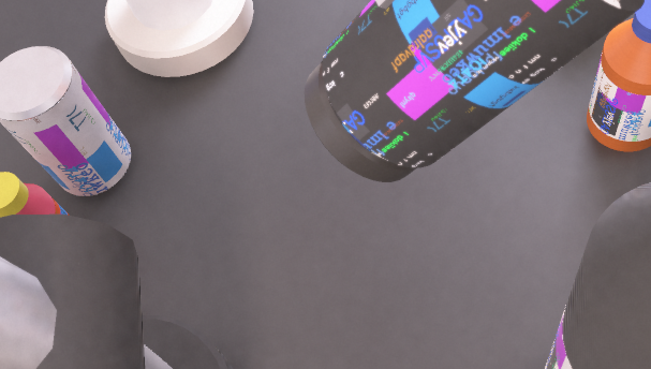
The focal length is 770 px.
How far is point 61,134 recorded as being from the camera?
56.2cm

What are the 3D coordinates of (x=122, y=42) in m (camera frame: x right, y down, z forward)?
(-0.177, -0.125, 0.672)

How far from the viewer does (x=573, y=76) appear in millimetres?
623

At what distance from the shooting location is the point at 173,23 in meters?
0.662

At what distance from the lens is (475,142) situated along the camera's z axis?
60.8 centimetres

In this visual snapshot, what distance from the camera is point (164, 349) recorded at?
1.731 ft

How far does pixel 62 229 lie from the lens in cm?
38.7

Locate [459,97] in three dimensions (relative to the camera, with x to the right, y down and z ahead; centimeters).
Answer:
(5.0, -3.3, 28.5)

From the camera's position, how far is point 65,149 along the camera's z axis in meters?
0.576

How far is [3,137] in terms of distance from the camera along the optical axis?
2.248 ft

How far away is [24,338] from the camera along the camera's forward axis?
0.340m

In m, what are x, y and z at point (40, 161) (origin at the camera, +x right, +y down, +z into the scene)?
(-0.220, -0.018, 0.594)
